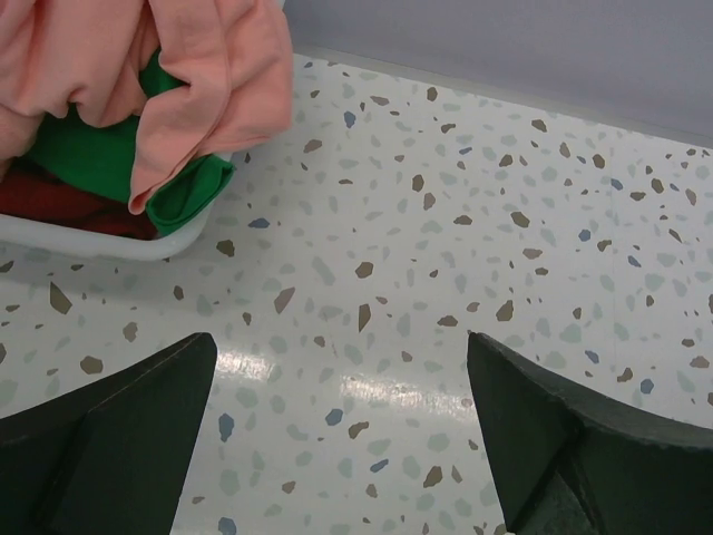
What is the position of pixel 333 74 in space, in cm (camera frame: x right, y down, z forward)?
(-3.4, -22.2, 48.7)

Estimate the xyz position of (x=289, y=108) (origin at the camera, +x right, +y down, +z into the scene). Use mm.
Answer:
(-58, -126, 336)

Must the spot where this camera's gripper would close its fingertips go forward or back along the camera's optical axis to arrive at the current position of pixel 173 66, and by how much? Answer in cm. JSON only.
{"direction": "forward", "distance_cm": 13.6}

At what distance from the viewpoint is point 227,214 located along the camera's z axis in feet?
1.37

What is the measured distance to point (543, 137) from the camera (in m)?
0.49

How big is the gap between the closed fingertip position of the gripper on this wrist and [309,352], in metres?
0.24

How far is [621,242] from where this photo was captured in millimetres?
455

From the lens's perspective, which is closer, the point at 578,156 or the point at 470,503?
the point at 470,503

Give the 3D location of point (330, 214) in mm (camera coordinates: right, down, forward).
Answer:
(-33, -56, 428)

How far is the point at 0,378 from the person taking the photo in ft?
1.14

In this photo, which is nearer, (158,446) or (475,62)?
(158,446)

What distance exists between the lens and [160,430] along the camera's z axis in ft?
0.35

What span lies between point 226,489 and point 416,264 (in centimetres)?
25.2

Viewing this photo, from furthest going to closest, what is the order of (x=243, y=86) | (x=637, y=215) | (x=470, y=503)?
1. (x=637, y=215)
2. (x=470, y=503)
3. (x=243, y=86)

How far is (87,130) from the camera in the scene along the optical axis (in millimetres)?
308

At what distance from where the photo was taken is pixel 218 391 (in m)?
0.36

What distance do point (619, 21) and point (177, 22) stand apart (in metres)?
0.41

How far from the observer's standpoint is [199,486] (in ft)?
1.11

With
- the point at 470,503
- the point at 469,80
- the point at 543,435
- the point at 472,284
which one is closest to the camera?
the point at 543,435

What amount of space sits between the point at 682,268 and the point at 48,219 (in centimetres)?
59.5

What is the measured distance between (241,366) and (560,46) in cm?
45.7

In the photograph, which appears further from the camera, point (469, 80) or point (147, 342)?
point (469, 80)

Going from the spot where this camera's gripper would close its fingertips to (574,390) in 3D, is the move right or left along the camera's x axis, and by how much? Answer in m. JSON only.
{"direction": "right", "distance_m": 0.054}

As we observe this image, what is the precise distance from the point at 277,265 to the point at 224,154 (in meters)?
0.12

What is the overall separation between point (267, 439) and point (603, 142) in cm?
47.9

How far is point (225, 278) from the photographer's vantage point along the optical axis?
0.40m

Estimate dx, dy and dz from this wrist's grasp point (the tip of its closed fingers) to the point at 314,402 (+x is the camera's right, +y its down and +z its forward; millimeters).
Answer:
(-33, 87, 219)
